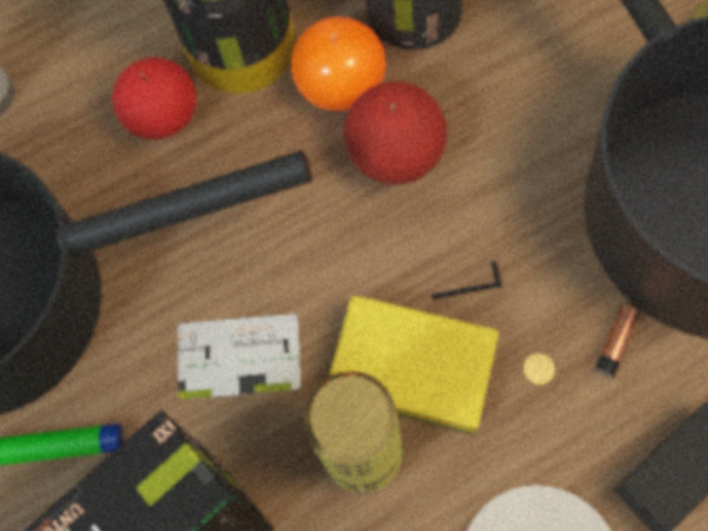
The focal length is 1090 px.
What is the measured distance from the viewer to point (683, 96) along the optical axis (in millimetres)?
824

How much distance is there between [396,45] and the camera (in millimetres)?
850

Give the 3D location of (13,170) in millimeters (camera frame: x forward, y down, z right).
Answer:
(762, -67, -238)

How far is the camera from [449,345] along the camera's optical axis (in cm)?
75.1

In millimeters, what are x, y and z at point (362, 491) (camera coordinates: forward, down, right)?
(743, 148, 6)

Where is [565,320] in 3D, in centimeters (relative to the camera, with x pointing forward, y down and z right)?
(78.1, 3.8, 15.0)

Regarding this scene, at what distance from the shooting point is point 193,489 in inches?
23.46

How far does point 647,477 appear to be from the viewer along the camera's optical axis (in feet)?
2.333

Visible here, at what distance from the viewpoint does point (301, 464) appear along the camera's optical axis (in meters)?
0.762

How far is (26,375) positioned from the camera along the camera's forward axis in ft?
2.427

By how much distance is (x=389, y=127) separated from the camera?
0.761 metres

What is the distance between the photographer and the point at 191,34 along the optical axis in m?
0.779
